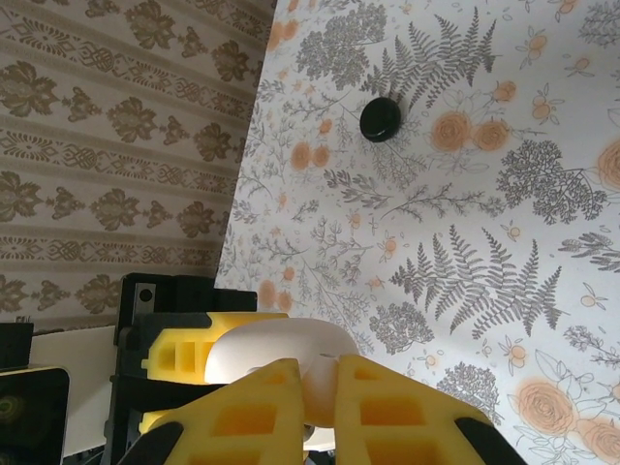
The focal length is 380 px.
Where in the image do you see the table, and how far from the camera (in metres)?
[504, 242], 0.326 metres

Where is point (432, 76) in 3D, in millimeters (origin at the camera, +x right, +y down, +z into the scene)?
(124, -162, 389)

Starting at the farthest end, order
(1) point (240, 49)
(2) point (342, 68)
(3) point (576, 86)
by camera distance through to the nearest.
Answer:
(1) point (240, 49) > (2) point (342, 68) > (3) point (576, 86)

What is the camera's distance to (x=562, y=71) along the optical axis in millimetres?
305

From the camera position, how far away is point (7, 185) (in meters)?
0.50

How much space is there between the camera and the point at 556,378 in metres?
0.29

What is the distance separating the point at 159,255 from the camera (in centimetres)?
66.0

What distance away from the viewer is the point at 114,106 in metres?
0.56

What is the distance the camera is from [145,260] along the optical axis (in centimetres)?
64.7

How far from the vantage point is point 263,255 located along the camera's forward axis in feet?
1.86

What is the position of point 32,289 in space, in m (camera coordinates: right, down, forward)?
(-0.410, 0.083, 0.546)

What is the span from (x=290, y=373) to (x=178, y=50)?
63.6 centimetres

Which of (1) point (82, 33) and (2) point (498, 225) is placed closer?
(2) point (498, 225)

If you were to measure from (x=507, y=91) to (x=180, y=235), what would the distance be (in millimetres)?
551

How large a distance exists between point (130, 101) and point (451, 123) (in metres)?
0.47

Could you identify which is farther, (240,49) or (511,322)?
(240,49)

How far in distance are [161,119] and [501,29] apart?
1.610ft

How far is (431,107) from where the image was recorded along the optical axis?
0.39m
